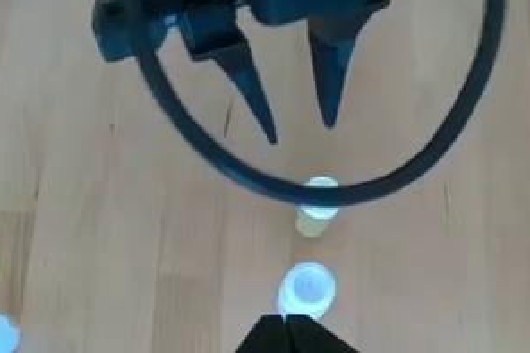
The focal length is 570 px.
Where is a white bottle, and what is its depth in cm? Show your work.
Position in the image: (307, 291)
Edge pixels: (281, 286), (336, 292)
Size in pixels = √((336 - 281)² + (292 - 286)²) = 55 px
Real size ≈ 3.3 cm
Distance = focal length · real size / size in pixels = 570 · 3.3 / 55 = 34.2 cm
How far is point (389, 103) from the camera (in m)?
0.446
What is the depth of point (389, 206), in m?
0.424
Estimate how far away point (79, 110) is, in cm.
45.0
